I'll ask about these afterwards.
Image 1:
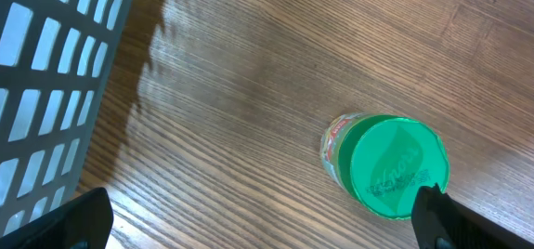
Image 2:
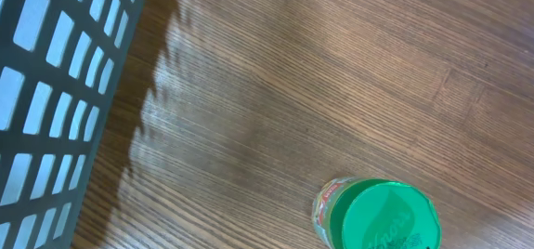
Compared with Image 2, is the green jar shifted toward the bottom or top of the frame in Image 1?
top

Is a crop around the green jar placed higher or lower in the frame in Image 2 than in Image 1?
lower

